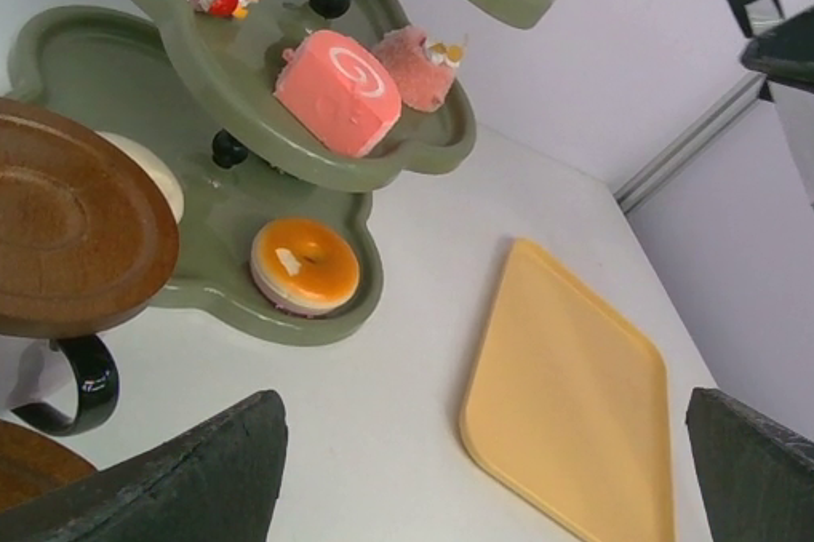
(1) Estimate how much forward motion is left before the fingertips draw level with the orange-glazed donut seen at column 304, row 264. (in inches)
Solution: 8.8 in
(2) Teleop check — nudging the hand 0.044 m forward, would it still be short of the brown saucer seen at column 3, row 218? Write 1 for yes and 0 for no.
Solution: 1
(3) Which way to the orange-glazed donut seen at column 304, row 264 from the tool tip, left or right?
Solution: left
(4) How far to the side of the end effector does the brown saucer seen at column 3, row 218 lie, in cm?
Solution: 17.7 cm to the left
